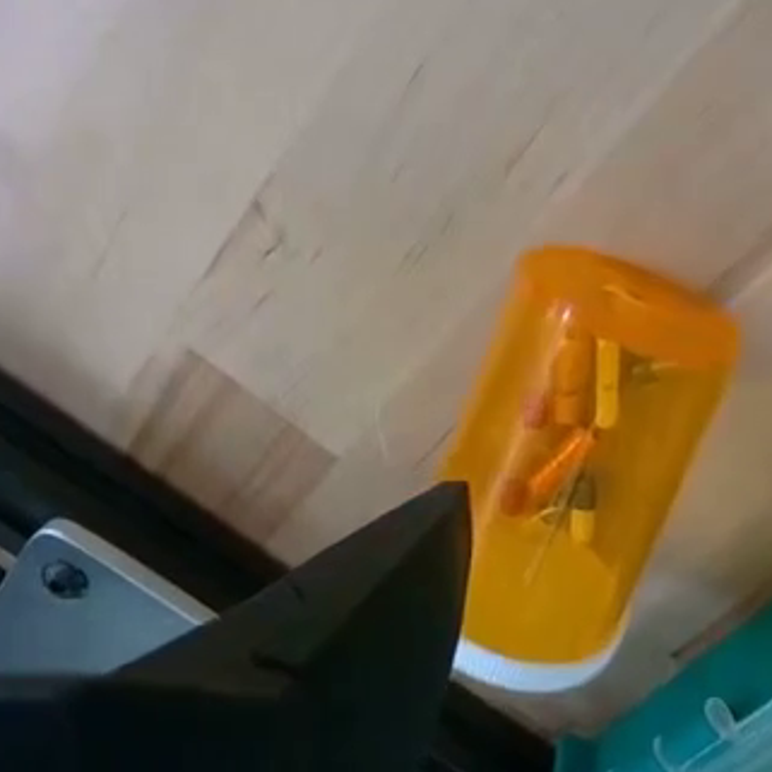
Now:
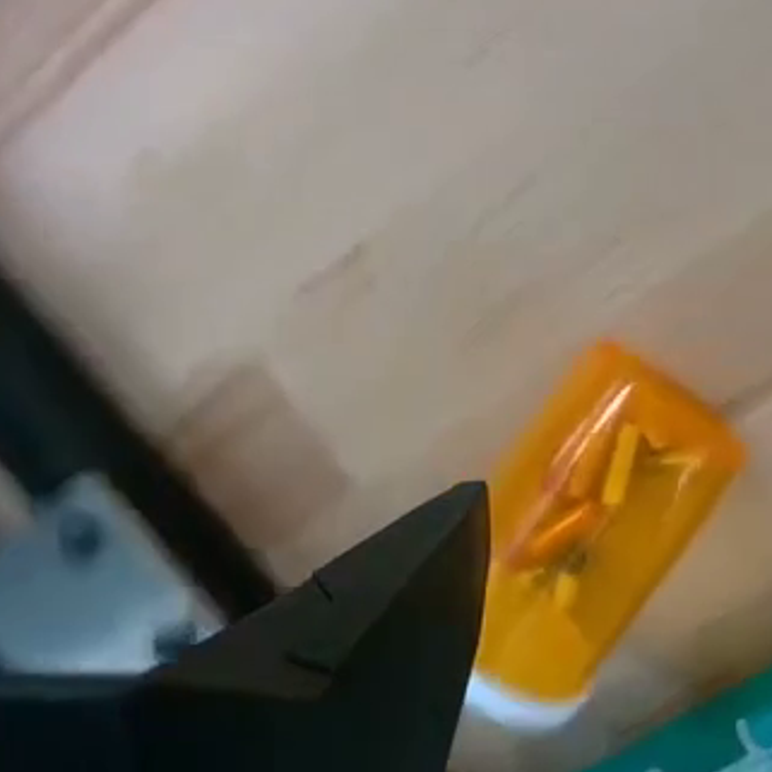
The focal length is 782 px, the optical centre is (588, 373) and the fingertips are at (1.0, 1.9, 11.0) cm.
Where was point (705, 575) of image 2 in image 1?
[735, 470]
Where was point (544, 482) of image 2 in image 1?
[519, 418]
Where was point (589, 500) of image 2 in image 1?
[581, 426]
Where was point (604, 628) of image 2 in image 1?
[627, 556]
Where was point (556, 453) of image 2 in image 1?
[522, 387]
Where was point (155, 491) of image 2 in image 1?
[135, 506]
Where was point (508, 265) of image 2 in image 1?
[425, 179]
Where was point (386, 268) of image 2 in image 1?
[292, 215]
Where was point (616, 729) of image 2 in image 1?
[667, 651]
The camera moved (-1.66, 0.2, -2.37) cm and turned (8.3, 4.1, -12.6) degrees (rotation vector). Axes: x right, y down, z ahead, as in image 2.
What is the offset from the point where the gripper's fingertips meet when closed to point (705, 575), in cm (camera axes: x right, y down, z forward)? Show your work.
Match in image 1: (735, 470)
Lens distortion: small
With the camera's turn undone = (735, 470) rotated by (-8.3, -4.1, 12.6) degrees = (644, 610)
Shift in x = 644 - 705 = -61 px
Pixels from centre = 644 - 588 = 56 px
Depth = (focal length * move right - pixels from centre * move ahead) / shift = (782 * (-1.66) - 56 * (-2.37)) / (-61) = (-1298.12 - (-132.72)) / (-61) = -1165.4 / (-61) = 19.1 cm
Right of the camera = (x - centre x) * depth / focal length = (705 - 588) * 19.1 / 782 = 2.9 cm
Down from the camera = (y - centre y) * depth / focal length = (575 - 373) * 19.1 / 782 = 4.9 cm
Offset = (right, down, depth) - fingertips = (2.9, 4.9, 19.1) - (1.0, 1.9, 11.0) = (1.9, 3.0, 8.1) cm
Between the fingers? no
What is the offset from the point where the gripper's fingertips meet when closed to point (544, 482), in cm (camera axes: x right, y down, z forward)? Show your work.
Match in image 1: (519, 418)
Lens distortion: small
With the camera's turn undone = (519, 418) rotated by (-8.3, -4.1, 12.6) degrees = (440, 511)
Shift in x = 440 - 544 = -104 px
Pixels from centre = 440 - 588 = -148 px
Depth = (focal length * move right - pixels from centre * move ahead) / shift = (782 * (-1.66) - (-148) * (-2.37)) / (-104) = (-1298.12 - 350.76) / (-104) = -1648.88 / (-104) = 15.9 cm
Right of the camera = (x - centre x) * depth / focal length = (544 - 588) * 15.9 / 782 = -0.9 cm
Down from the camera = (y - centre y) * depth / focal length = (482 - 373) * 15.9 / 782 = 2.2 cm
Offset = (right, down, depth) - fingertips = (-0.9, 2.2, 15.9) - (1.0, 1.9, 11.0) = (-1.9, 0.3, 4.9) cm
Between the fingers? no
